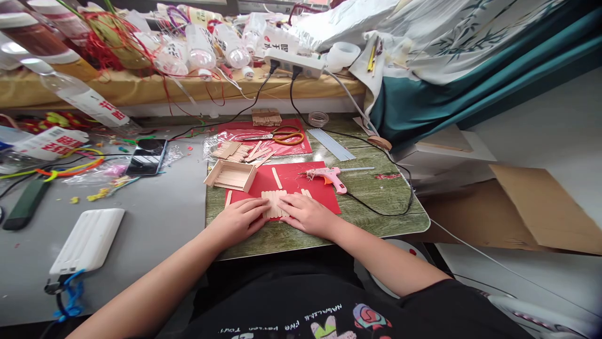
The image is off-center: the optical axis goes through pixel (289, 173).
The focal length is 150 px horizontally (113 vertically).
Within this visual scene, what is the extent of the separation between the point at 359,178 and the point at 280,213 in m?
0.275

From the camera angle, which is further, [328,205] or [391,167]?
[391,167]

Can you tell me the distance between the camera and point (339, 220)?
31.9 cm

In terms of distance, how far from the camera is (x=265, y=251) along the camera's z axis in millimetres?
338

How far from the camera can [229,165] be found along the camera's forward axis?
41.9cm

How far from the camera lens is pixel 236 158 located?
441 millimetres

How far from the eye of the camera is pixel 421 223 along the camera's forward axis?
402 millimetres

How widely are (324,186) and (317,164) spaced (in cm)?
9.7

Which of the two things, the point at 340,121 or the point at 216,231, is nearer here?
the point at 216,231

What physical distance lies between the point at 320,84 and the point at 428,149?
1.843 ft

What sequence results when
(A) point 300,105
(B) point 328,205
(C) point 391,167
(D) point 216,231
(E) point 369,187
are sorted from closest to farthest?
(D) point 216,231, (B) point 328,205, (E) point 369,187, (C) point 391,167, (A) point 300,105

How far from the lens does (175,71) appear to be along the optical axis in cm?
38.7

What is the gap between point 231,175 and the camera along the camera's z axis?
0.412m

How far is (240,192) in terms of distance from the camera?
1.323ft

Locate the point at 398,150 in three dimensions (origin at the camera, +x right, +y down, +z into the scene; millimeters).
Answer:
(504, -141, 689)

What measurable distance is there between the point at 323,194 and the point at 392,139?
538 millimetres

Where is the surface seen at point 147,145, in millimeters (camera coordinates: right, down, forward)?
(-540, -139, 566)

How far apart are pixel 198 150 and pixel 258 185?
242mm

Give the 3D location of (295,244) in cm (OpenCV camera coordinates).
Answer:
(1.3, 22.2, 34.9)

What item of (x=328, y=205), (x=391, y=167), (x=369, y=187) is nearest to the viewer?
(x=328, y=205)

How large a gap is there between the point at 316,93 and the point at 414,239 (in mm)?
1341

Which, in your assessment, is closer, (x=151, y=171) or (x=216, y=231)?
(x=216, y=231)

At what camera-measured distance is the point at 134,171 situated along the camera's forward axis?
0.401 m
